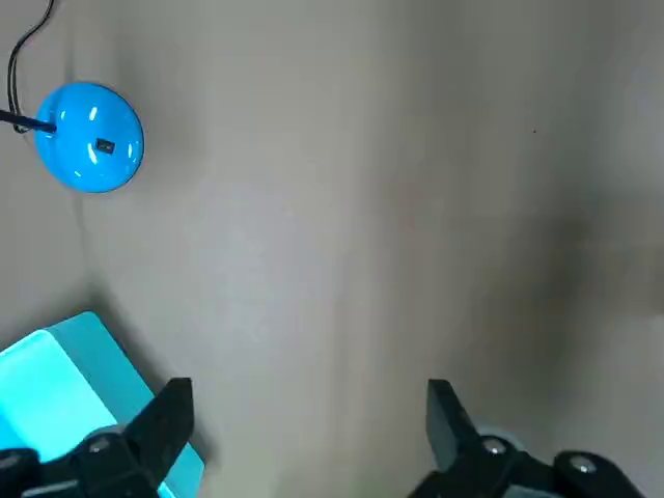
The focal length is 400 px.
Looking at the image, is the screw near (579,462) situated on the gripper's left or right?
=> right
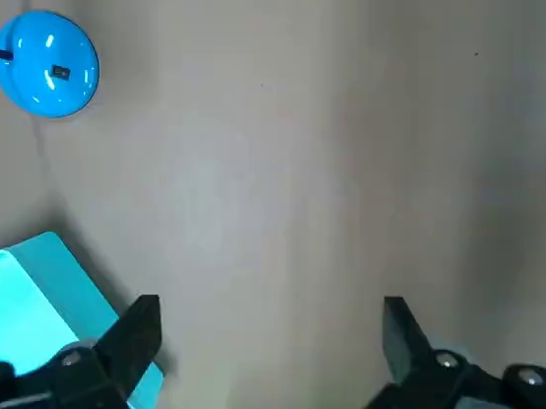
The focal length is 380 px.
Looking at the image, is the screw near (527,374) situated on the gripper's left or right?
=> right
